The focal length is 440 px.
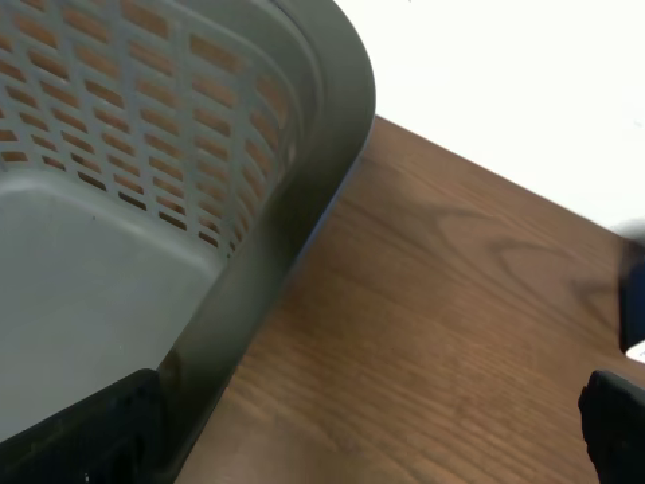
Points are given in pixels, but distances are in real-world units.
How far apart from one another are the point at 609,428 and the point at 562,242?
1.559ft

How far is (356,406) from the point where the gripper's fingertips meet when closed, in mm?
307

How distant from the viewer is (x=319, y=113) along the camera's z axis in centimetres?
15.2

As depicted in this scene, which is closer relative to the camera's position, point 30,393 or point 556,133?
point 30,393

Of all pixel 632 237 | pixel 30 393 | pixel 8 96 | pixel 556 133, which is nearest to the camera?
pixel 8 96

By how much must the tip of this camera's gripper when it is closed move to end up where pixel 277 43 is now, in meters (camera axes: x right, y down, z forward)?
(-0.027, -0.114, 0.084)

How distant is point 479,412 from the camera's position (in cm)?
39.4

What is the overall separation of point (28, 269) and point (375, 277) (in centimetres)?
29.6

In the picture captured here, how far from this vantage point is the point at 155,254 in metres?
0.395

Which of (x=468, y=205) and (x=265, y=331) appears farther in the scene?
(x=468, y=205)

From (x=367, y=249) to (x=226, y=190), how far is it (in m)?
0.194

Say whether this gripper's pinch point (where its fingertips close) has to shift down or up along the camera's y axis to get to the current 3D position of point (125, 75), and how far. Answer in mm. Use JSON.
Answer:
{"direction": "up", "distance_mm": 123}

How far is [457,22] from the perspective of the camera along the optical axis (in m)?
0.387

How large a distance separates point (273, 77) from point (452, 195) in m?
0.346

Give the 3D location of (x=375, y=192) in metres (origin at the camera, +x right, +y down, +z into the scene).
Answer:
(0.059, -0.054, 0.475)

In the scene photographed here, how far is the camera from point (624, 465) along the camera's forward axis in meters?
0.073

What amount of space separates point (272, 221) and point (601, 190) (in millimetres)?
481

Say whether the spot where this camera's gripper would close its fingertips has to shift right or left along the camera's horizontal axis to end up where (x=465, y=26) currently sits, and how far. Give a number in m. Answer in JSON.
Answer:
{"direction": "right", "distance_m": 0.122}

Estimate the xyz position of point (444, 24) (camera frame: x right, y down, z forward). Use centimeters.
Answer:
(11.3, -20.2, 39.5)

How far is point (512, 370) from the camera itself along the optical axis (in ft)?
1.366

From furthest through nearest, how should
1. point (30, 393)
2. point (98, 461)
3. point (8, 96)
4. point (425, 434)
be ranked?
point (425, 434), point (30, 393), point (8, 96), point (98, 461)

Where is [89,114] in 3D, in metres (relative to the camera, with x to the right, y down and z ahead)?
(-0.148, -0.081, 0.294)

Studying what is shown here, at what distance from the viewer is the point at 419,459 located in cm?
37.0

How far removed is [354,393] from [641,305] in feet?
1.068

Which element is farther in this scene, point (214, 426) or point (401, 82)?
point (401, 82)

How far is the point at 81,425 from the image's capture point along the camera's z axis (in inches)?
3.02

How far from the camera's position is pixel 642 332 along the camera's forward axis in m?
0.417
